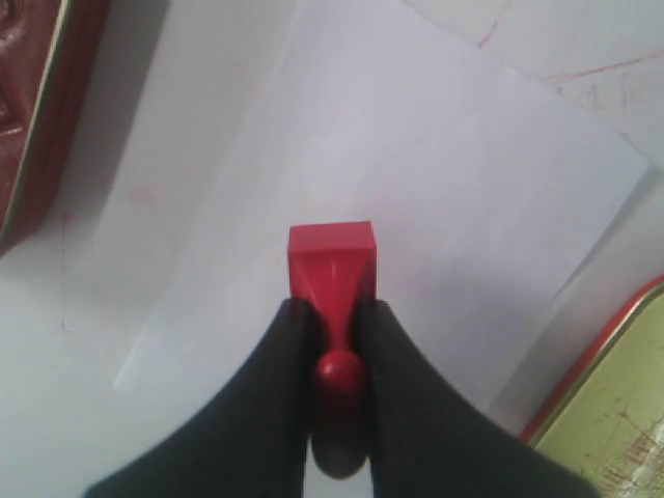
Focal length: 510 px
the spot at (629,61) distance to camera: 0.147 meters
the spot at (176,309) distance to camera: 0.167 meters
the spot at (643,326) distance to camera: 0.163 meters
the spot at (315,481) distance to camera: 0.178 meters
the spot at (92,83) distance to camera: 0.153 meters
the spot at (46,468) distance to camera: 0.181 meters
